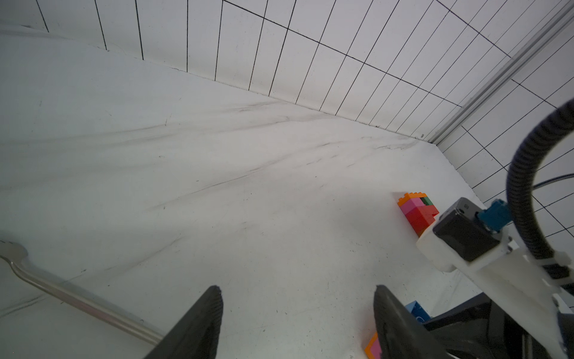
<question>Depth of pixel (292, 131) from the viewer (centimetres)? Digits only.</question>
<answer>43</answer>
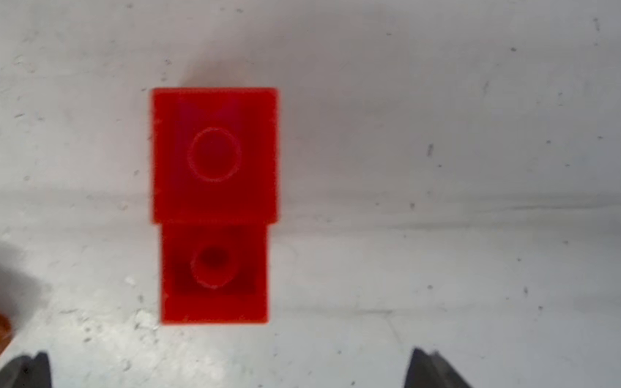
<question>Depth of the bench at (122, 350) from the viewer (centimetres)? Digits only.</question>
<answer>20</answer>
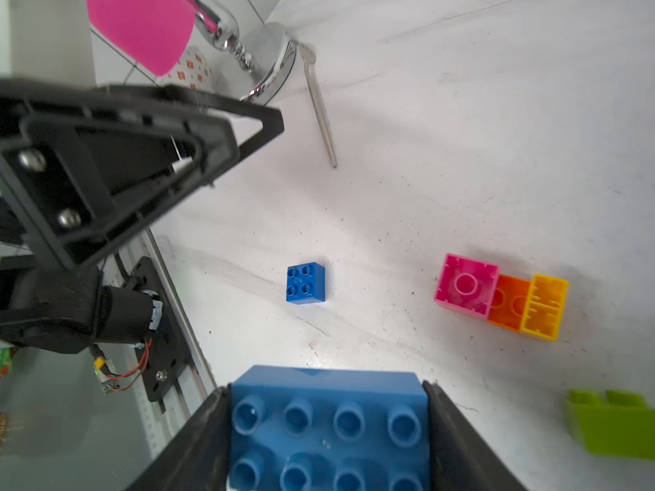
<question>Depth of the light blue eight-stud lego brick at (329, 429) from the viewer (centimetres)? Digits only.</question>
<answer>8</answer>
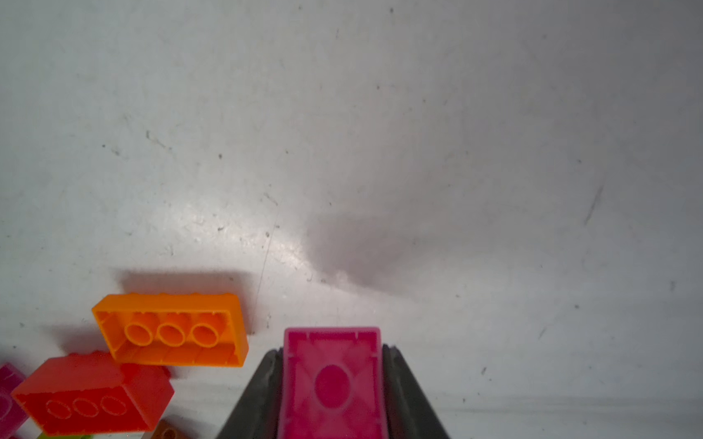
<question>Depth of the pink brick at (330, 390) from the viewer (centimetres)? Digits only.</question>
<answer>9</answer>
